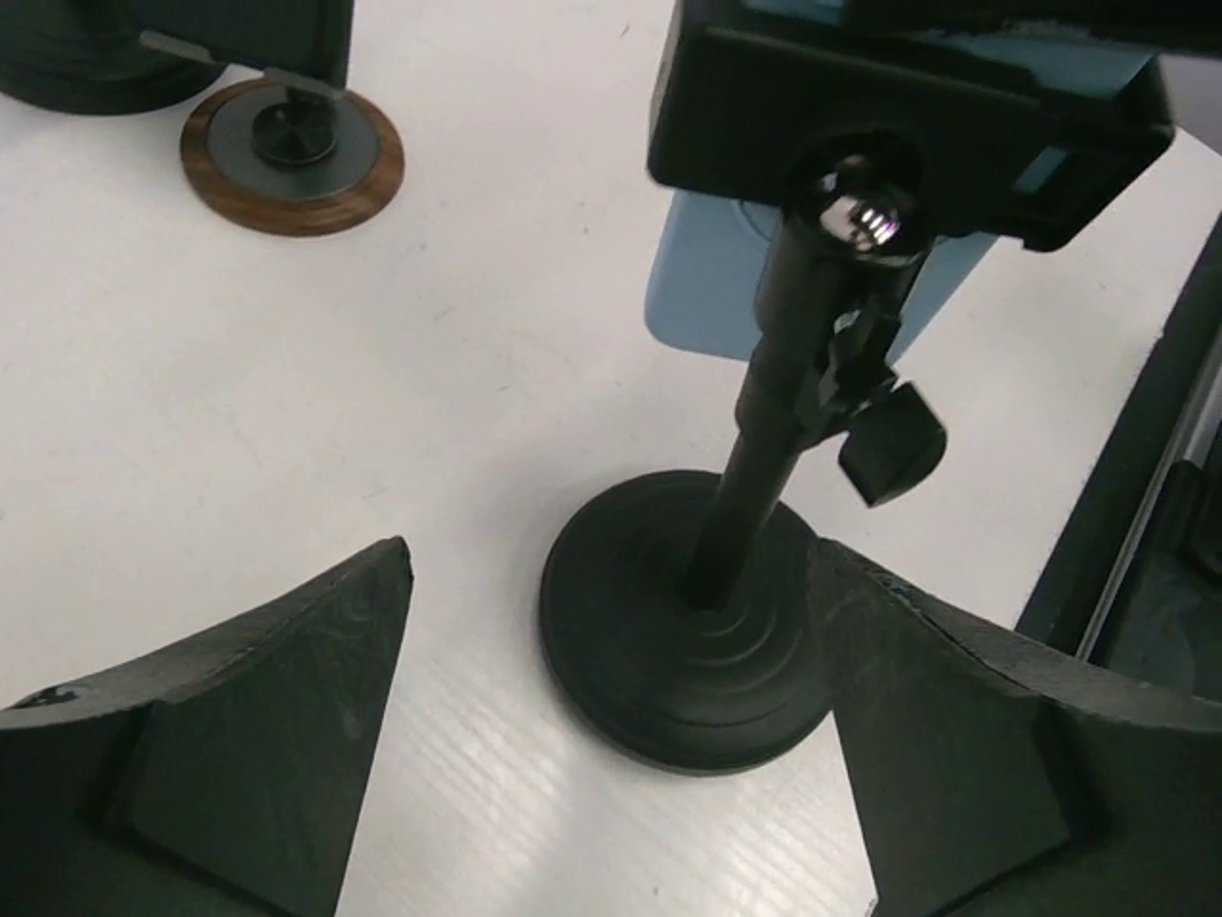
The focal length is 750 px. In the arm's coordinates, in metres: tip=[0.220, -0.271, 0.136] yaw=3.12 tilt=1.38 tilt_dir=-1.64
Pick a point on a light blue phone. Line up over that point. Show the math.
Light blue phone: pixel (715, 237)
Going straight down, the gripper lands at: (529, 688)
Error right in the image ≈ 0.021 m
Error up in the image ≈ 0.074 m
Image right, in the arm's axes = (cos(yaw), sin(yaw)) = (cos(3.12), sin(3.12)) = (-1.000, 0.022)
Image up, in the arm's axes = (-sin(yaw), cos(yaw)) = (-0.022, -1.000)
Move = error right · image right + error up · image up = 0.021 · (-1.000, 0.022) + 0.074 · (-0.022, -1.000) = (-0.023, -0.074) m
Target = tip + move = (0.220, -0.271) + (-0.023, -0.074) = (0.197, -0.345) m
Length of the move = √((-0.023)² + (-0.074)²) = 0.077 m
Lined up already (within 0.02 m)? 0.077 ≥ 0.02, so no
